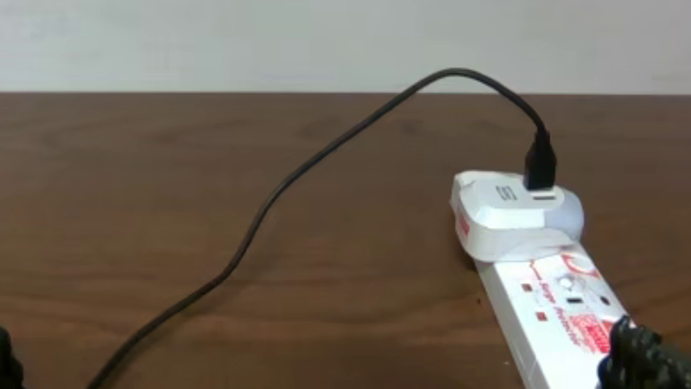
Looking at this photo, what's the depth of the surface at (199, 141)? The surface at (199, 141) lies at roughly 51.9 cm from the camera.
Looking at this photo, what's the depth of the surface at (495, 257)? The surface at (495, 257) lies at roughly 34.8 cm from the camera.
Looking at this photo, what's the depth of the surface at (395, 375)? The surface at (395, 375) lies at roughly 30.5 cm from the camera.
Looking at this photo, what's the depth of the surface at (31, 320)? The surface at (31, 320) lies at roughly 32.9 cm from the camera.
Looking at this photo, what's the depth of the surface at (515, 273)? The surface at (515, 273) lies at roughly 33.9 cm from the camera.
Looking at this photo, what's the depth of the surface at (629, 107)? The surface at (629, 107) lies at roughly 59.8 cm from the camera.
